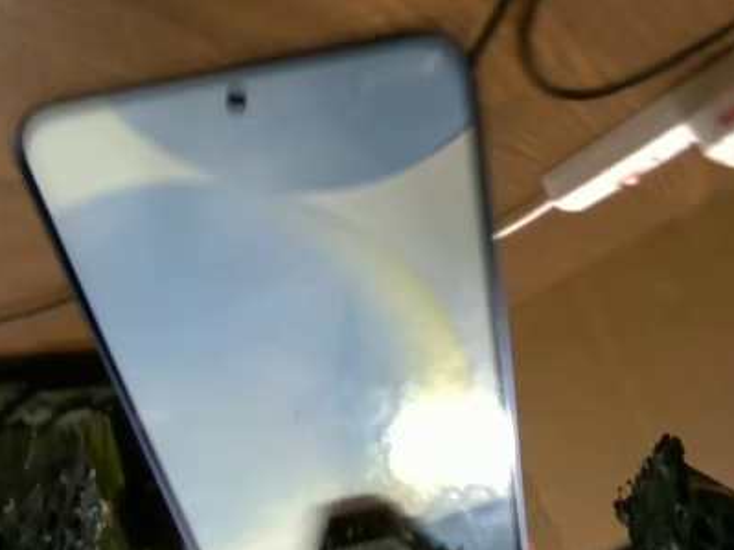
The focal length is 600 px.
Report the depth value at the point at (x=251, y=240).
3.9 in
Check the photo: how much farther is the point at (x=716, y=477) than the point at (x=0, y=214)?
17.4 in
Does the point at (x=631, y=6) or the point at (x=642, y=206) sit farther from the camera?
The point at (x=642, y=206)
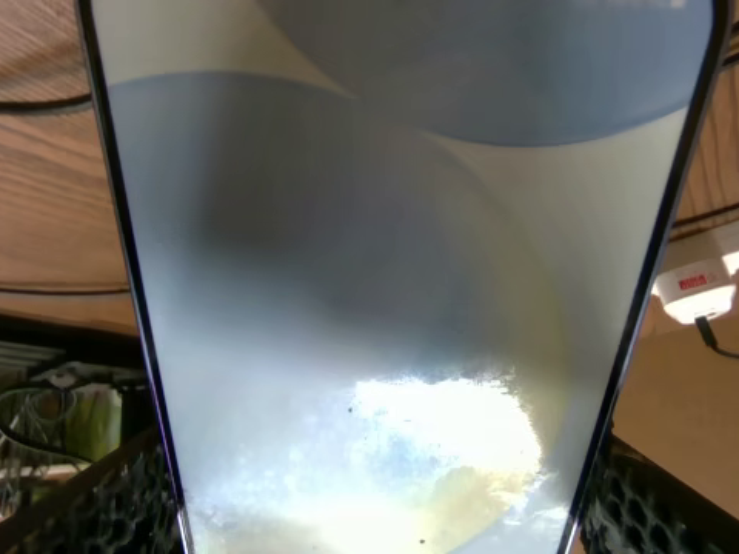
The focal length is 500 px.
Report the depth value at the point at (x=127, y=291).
13.1 in
